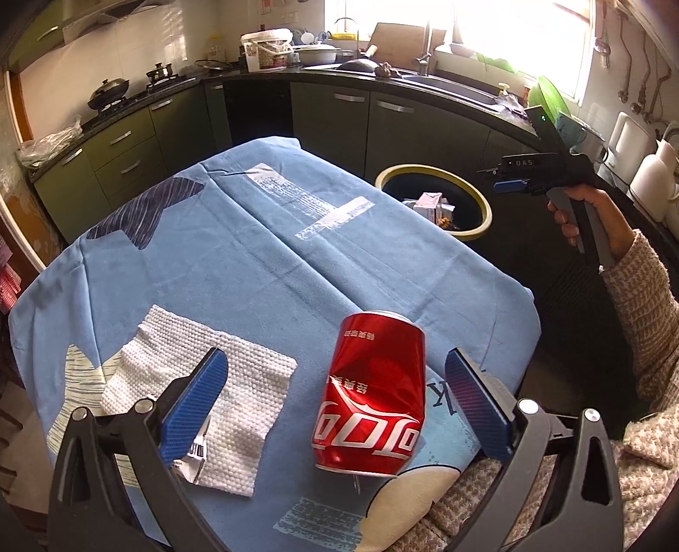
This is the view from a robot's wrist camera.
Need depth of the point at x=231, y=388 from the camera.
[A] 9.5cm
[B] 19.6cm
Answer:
B
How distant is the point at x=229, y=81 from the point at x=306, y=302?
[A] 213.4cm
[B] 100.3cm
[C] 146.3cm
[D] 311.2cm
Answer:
C
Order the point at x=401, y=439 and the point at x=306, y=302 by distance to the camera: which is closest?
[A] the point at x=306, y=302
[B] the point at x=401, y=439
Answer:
B
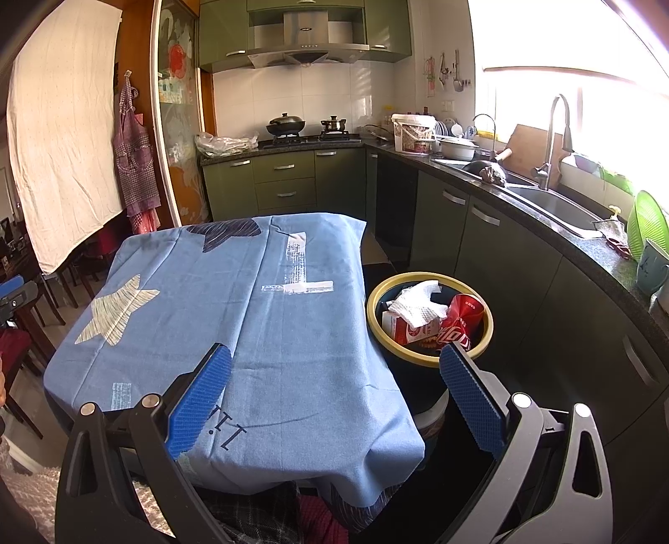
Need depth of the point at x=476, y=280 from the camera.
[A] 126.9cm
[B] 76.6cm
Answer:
B
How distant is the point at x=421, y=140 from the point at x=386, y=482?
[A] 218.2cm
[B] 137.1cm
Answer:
B
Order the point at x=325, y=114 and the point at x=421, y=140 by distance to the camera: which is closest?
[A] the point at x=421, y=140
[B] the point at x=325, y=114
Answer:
A
